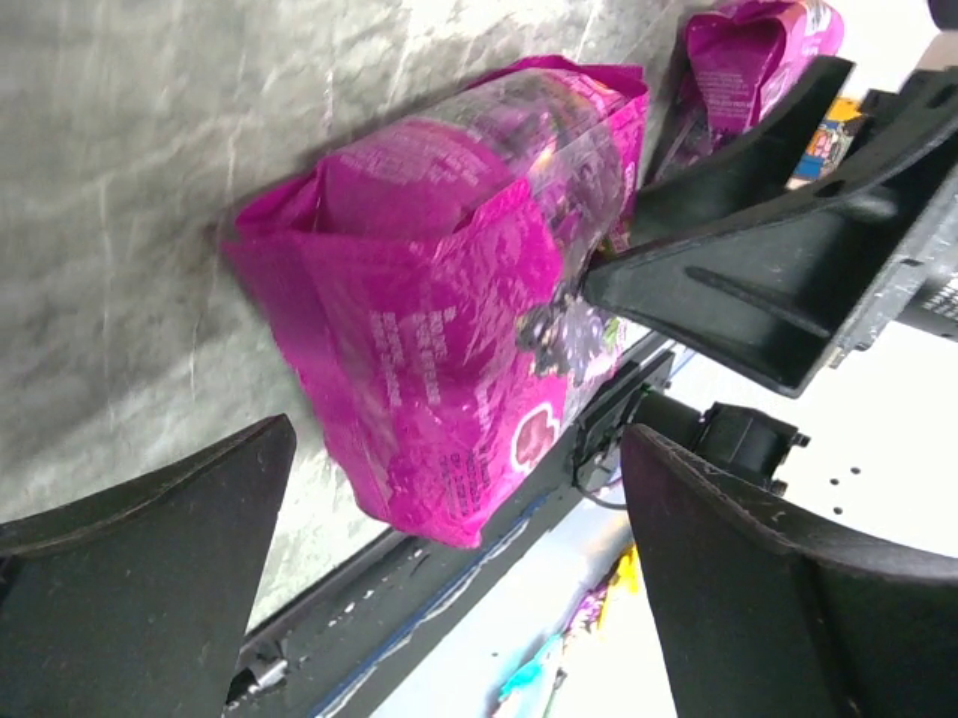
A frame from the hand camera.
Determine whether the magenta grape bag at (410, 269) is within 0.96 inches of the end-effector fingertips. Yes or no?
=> no
